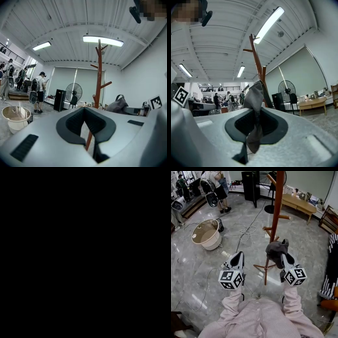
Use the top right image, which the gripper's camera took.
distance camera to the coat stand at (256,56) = 33.4 centimetres
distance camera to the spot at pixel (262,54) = 214.9 centimetres
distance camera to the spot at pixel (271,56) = 226.7 centimetres
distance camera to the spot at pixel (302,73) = 154.8 centimetres
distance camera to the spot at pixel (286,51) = 186.8 centimetres
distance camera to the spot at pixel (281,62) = 226.8 centimetres
